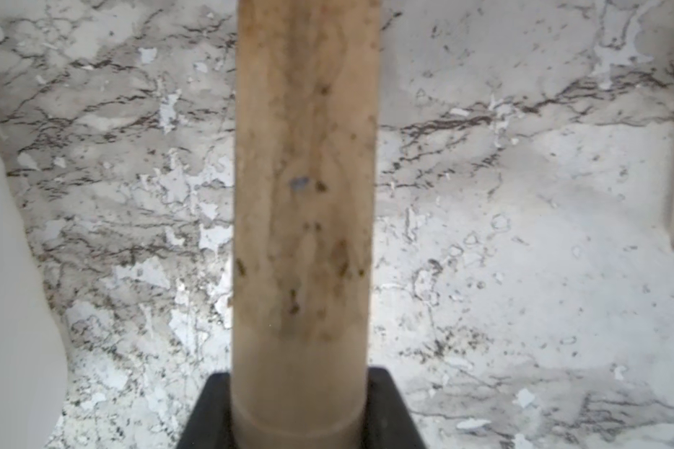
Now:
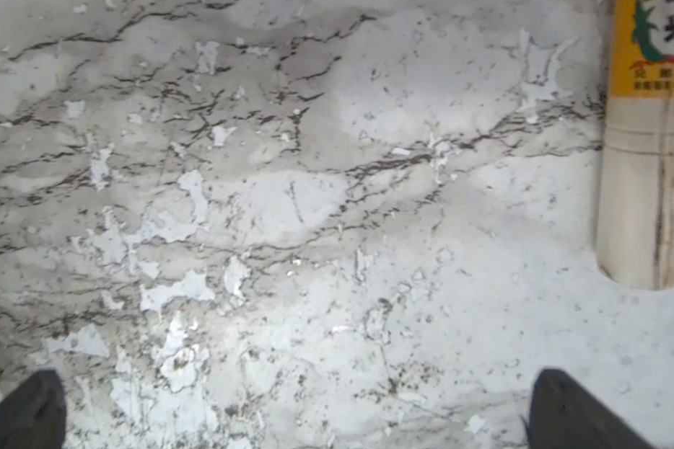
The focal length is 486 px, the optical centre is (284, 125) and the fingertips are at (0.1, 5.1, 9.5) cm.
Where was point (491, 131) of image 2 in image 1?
[558, 95]
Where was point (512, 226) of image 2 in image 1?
[576, 197]
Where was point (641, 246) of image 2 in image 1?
out of view
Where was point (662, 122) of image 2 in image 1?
out of view
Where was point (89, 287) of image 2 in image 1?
[154, 222]
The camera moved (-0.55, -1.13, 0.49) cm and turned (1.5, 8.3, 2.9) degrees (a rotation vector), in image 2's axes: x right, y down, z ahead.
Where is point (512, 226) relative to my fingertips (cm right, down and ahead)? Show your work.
Match in image 1: (576, 197)
Lens distortion: small
With the camera's turn undone = (576, 197) rotated by (-1.5, -8.3, -2.9) degrees = (491, 192)
Shift in y = 192 - 226 = -34 px
Pixels from centre = 192 - 125 = 67 px
Depth = (focal length * move down - pixels from centre * move ahead) / shift = (486 * (-1.13) - 67 * 0.49) / (-34) = (-549.18 - 32.83) / (-34) = -582.01 / (-34) = 17.1 cm
Right of the camera: about 8.0 cm
Down from the camera: about 3.3 cm
Offset = (right, down, depth) - fingertips = (8.0, 3.3, 17.1) - (0.1, 5.1, 9.5) = (7.9, -1.8, 7.6) cm
If I closed now, would that point be between the fingertips? no
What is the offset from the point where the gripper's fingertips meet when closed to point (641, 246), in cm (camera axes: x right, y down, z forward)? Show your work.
Match in image 1: out of view, so can't triangulate
Depth: about 15.8 cm
Right of the camera: about 11.6 cm
Down from the camera: about 3.7 cm
Offset = (right, down, depth) - fingertips = (11.6, 3.7, 15.8) - (0.1, 5.1, 9.5) = (11.5, -1.4, 6.3) cm
If I closed now, would that point be between the fingertips? no
